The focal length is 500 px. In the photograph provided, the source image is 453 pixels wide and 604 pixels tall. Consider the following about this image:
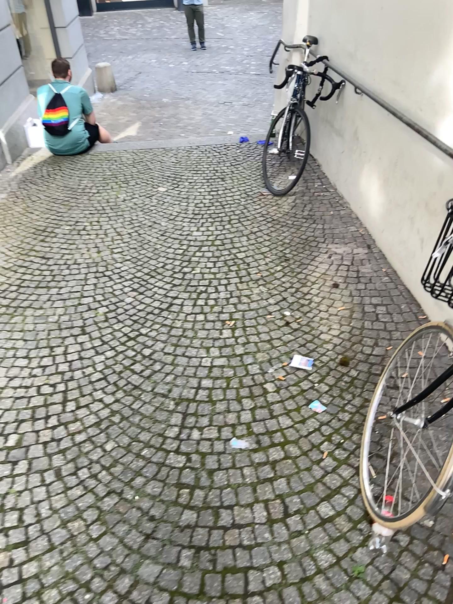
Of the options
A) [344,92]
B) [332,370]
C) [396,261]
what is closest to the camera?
[332,370]

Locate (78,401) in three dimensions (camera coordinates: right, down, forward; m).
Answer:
(-0.65, 0.46, 2.21)

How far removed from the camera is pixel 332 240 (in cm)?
334

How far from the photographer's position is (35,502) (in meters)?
1.80

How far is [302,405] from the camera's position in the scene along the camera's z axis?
2133 mm

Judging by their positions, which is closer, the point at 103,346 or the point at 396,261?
the point at 103,346

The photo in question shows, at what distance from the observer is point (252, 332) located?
258 cm

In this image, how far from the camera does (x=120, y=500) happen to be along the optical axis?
1795 millimetres

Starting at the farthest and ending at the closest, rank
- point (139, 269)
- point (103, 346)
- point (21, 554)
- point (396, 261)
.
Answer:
point (139, 269), point (396, 261), point (103, 346), point (21, 554)

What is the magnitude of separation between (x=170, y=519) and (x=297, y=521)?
435 mm

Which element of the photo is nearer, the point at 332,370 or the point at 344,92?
the point at 332,370

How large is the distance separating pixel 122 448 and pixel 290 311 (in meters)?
1.17

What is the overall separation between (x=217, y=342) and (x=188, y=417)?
510 mm

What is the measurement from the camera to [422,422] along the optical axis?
198cm

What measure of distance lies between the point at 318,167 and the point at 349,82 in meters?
0.92

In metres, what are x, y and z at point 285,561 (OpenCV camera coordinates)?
(0.19, 0.84, 1.58)

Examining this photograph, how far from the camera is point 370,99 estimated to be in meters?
3.09

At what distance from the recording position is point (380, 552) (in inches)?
61.7

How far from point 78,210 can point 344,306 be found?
2303 mm

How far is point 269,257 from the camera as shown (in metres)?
3.22

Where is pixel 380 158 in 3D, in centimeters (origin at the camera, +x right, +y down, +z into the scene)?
(93, -83, 302)

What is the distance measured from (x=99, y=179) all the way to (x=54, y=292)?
1.87 meters

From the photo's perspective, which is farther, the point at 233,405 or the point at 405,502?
the point at 233,405
